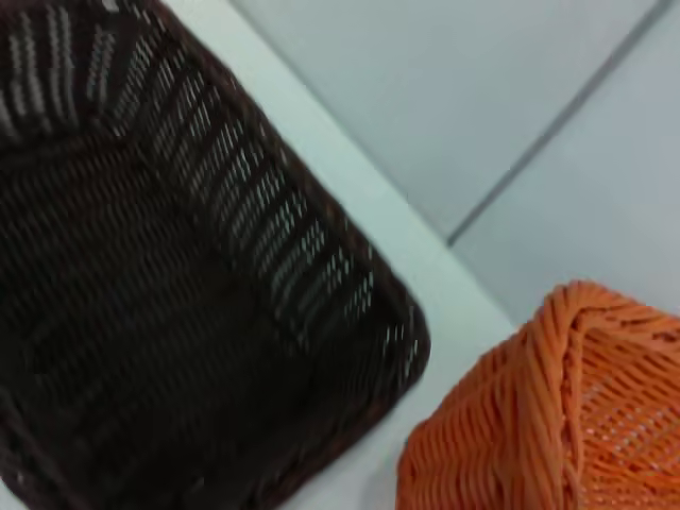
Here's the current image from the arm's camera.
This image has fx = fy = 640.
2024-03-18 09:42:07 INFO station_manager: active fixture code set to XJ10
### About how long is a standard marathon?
About 42 kilometres

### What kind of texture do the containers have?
A woven, wicker-like texture

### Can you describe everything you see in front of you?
I see a dark, empty woven basket on a white surface, with an orange woven basket partly in view at the lower right. Behind them is a pale panel with a thin dark seam running across it.

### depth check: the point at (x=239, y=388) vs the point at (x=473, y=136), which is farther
point at (x=473, y=136)

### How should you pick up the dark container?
Grip it gently by its rim and keep it level as you lift.

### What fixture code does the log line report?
XJ10

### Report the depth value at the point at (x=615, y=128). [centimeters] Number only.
41.8

